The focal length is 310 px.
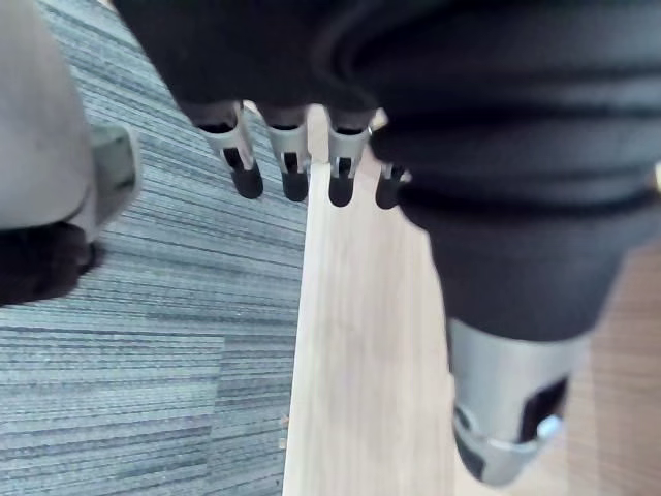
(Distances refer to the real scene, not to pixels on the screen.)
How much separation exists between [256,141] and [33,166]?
44.5 cm

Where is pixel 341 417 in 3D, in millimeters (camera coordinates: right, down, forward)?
(5, 236, 455)

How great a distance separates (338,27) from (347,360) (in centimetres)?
47.2

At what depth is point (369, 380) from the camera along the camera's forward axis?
495 mm

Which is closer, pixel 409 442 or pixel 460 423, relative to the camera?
pixel 460 423

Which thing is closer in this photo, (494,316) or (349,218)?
(494,316)

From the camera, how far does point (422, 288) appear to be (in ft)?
1.980

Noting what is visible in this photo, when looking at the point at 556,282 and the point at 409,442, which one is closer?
the point at 556,282

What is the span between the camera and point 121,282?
0.372m

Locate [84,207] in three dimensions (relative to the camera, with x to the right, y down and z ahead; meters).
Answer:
(-0.106, -0.021, 0.131)

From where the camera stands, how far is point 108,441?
34.6cm

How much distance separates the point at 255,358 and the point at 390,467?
0.919ft

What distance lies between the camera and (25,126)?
3.39 inches

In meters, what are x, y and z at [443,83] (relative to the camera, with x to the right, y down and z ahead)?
(0.014, -0.023, 0.042)

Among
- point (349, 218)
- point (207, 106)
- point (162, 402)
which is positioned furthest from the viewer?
point (349, 218)

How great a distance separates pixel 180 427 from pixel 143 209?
278mm

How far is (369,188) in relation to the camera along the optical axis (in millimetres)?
546

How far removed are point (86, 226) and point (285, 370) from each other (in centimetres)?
39.8

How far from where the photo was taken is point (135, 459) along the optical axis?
359mm

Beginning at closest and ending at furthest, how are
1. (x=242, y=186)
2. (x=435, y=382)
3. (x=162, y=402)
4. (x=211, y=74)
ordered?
(x=211, y=74), (x=242, y=186), (x=162, y=402), (x=435, y=382)

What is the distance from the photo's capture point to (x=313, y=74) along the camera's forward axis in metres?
0.056

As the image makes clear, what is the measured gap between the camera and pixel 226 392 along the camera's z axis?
430mm

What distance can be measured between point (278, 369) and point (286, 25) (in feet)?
1.604
